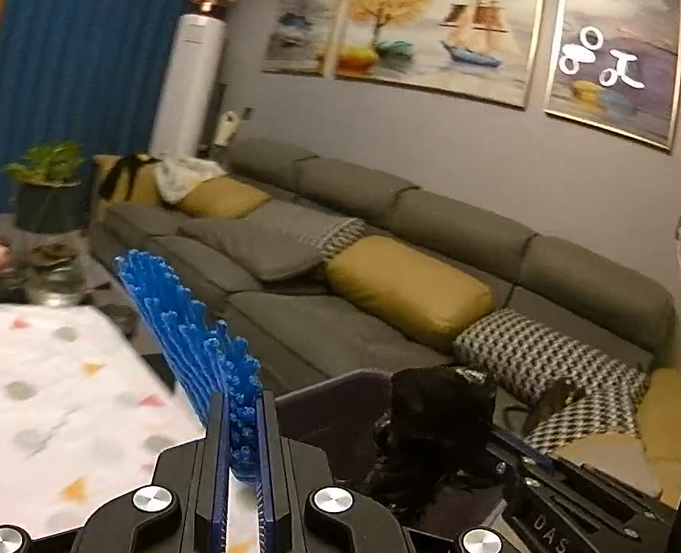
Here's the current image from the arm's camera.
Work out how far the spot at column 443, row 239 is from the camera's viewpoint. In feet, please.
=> The camera is 6.6 feet from the spot at column 443, row 239.
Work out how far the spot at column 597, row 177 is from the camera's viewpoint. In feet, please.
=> The camera is 5.8 feet from the spot at column 597, row 177.
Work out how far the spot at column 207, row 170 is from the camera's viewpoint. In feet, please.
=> The camera is 8.8 feet from the spot at column 207, row 170.
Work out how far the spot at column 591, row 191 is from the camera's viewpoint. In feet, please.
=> The camera is 5.8 feet from the spot at column 591, row 191.
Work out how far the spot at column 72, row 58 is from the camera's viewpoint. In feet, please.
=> The camera is 8.5 feet from the spot at column 72, row 58.
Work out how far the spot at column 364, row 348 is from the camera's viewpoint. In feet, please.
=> The camera is 4.9 feet from the spot at column 364, row 348.
